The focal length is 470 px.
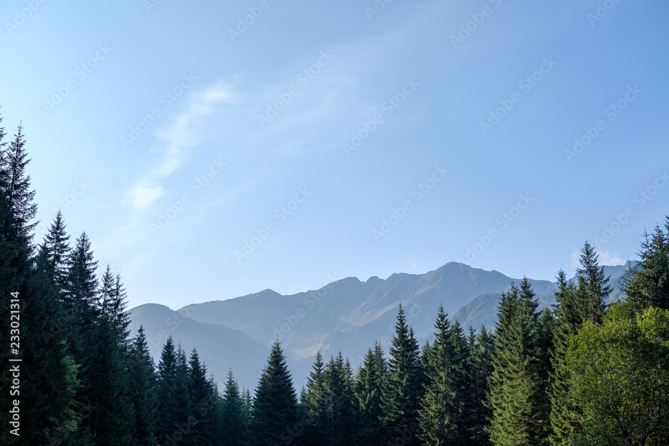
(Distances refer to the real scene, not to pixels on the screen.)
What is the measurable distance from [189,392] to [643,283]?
5122cm

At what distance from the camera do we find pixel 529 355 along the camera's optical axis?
146ft

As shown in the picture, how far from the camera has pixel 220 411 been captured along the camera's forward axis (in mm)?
71312

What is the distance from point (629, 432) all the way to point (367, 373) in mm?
40366

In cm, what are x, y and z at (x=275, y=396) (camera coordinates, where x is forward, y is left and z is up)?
(5975, 749, -2192)

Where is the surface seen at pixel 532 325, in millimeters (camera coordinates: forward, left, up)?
(46250, -19424, -10023)

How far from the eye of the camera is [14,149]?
29.9 m

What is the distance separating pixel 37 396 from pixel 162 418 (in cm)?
3457

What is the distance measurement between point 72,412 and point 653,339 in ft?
118

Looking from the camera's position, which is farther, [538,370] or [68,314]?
[538,370]

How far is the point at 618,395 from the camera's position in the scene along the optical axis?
97.4 ft

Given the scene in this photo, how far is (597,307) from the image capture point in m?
38.4

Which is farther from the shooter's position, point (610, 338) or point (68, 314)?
point (68, 314)

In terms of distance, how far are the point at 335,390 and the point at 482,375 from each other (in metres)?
19.3

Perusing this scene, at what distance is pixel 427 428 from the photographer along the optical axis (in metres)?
54.9

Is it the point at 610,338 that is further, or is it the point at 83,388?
the point at 83,388

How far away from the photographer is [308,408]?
65688 millimetres

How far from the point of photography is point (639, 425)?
29031 millimetres

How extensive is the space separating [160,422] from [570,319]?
4589 centimetres

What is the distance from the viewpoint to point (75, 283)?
4203 cm

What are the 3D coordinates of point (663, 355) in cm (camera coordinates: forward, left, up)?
(2930, -2040, -822)

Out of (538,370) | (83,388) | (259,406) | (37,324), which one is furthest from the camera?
(259,406)

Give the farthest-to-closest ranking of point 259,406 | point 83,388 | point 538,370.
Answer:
point 259,406 > point 538,370 > point 83,388
